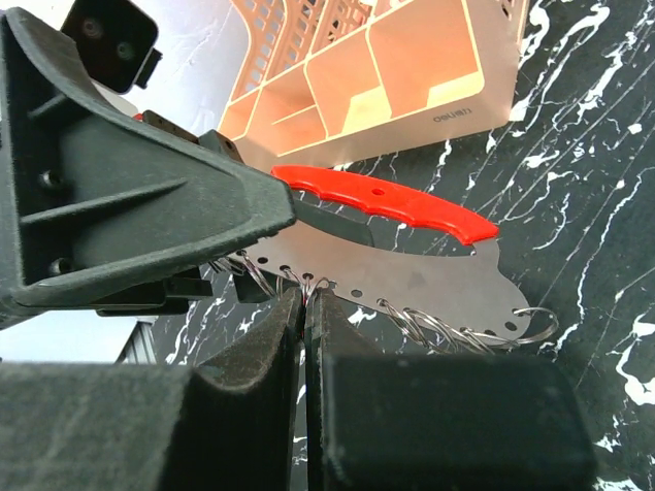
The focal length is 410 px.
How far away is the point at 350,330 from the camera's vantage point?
10.1 centimetres

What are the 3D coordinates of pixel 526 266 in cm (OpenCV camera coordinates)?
(12.4, 1.3, 25.1)

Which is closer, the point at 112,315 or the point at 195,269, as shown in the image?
the point at 112,315

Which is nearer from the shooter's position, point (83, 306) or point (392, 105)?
point (83, 306)

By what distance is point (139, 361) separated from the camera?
646 mm

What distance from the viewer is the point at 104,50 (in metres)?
0.195

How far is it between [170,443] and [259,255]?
139mm

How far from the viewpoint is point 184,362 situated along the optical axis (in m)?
0.532

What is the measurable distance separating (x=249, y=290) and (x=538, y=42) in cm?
28.7

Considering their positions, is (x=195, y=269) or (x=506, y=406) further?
(x=195, y=269)

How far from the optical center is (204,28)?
1.898 ft

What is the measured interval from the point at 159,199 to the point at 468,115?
0.251 metres

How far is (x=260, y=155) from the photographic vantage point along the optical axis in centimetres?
46.5

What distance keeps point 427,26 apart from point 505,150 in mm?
112

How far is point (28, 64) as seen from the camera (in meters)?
0.135

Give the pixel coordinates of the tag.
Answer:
(410,271)

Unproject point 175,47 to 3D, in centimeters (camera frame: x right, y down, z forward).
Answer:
(-21.3, -27.8, 56.9)

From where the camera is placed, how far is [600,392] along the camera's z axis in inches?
7.86
